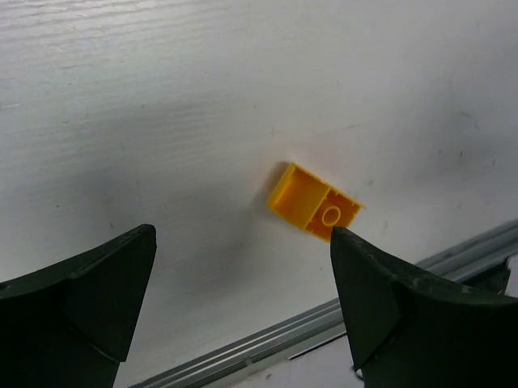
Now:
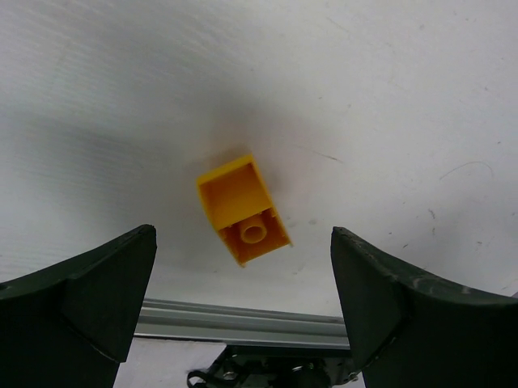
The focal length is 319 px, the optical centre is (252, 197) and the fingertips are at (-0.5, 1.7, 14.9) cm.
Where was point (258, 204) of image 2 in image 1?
[320, 192]
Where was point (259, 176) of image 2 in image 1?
[308, 172]
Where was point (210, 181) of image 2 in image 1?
[279, 200]
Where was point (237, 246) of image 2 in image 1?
[325, 231]
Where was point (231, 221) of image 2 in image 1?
[309, 217]
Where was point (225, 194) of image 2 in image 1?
[294, 200]
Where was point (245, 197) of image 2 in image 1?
[308, 193]
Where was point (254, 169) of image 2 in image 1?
[301, 170]
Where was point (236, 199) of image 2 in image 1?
[303, 199]
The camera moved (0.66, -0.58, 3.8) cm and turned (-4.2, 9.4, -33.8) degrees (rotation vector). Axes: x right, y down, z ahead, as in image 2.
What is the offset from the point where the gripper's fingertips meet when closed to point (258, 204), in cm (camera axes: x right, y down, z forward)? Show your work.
In image 1: (320, 192)
Lens distortion: small
With the camera's turn undone = (320, 192) rotated by (4.2, -9.4, 33.8) degrees = (268, 193)
Parallax in y = 193 − 204 = -11 px
Pixels from centre = 193 − 197 = -4 px
Depth = (focal length × move down − pixels from centre × move ahead) ÷ parallax = (319 × (-0.58) − (-4) × 3.8) ÷ (-11) = (-185.02 − (-15.2)) ÷ (-11) = -169.82 ÷ (-11) = 15.4 cm
Right of the camera = (x − centre x) × depth ÷ focal length = (258 − 252) × 15.4 ÷ 319 = 0.3 cm
Down from the camera = (y − centre y) × depth ÷ focal length = (204 − 197) × 15.4 ÷ 319 = 0.3 cm
From the fingertips = (right, down, depth) − fingertips = (0.3, 0.3, 15.4) − (-0.5, 1.7, 14.9) = (0.8, -1.4, 0.5) cm
Between the fingers? maybe
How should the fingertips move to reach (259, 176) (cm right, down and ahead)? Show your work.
In image 1: (308, 172)
Lens distortion: small
With the camera's turn undone = (308, 172) rotated by (4.2, -9.4, 33.8) degrees = (269, 170)
Parallax in x = 269 − 259 = 10 px
Pixels from centre = 269 − 252 = 17 px
Depth = (focal length × move right − pixels from centre × move ahead) ÷ parallax = (319 × 0.66 − 17 × 3.8) ÷ 10 = (210.54 − 64.6) ÷ 10 = 145.94 ÷ 10 = 14.6 cm
Right of the camera = (x − centre x) × depth ÷ focal length = (259 − 252) × 14.6 ÷ 319 = 0.3 cm
Down from the camera = (y − centre y) × depth ÷ focal length = (176 − 197) × 14.6 ÷ 319 = -1.0 cm
From the fingertips = (right, down, depth) − fingertips = (0.3, -1.0, 14.6) − (-0.5, 1.7, 14.9) = (0.8, -2.7, -0.3) cm
Between the fingers? no
